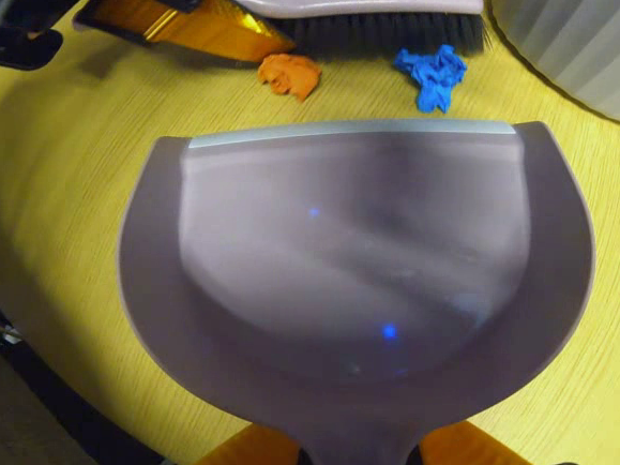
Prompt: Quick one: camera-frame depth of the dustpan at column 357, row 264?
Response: 16 cm

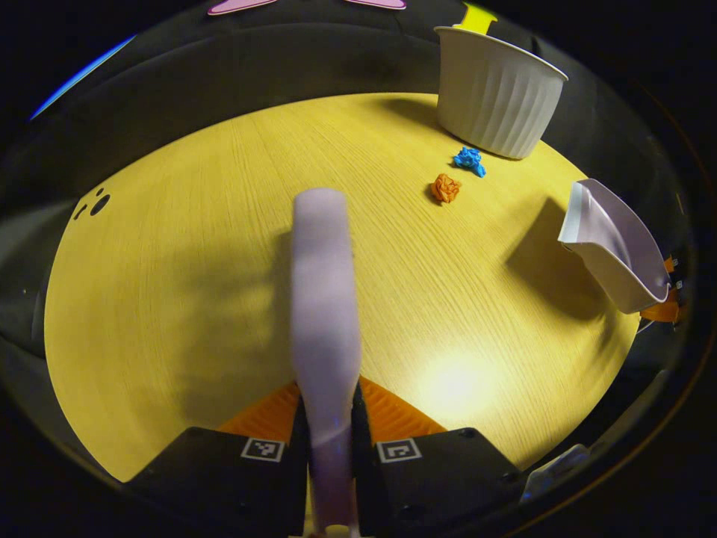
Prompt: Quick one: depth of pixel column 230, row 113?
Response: 33 cm

